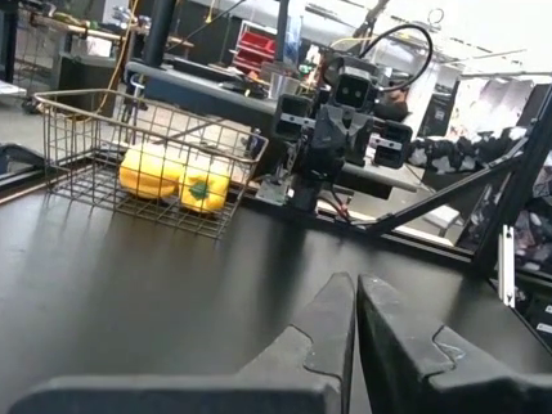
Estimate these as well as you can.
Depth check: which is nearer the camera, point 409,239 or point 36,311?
point 36,311
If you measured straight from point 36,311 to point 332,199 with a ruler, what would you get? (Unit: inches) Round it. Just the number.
23
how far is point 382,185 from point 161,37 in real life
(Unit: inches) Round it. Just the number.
26
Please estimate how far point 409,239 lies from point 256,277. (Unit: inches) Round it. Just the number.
15
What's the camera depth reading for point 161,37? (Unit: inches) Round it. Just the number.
41
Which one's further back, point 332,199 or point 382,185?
point 382,185
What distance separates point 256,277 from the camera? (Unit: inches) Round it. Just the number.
20
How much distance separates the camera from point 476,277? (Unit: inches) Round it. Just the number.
28
